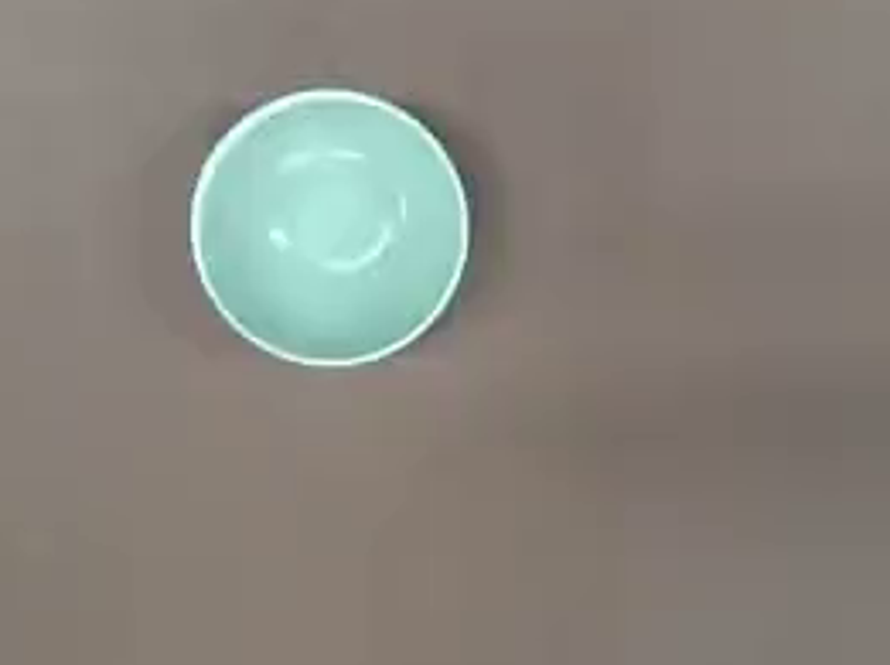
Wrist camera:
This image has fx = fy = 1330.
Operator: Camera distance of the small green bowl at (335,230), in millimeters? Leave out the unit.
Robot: 621
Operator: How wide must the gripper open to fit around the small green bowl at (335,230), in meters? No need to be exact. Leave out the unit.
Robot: 0.12
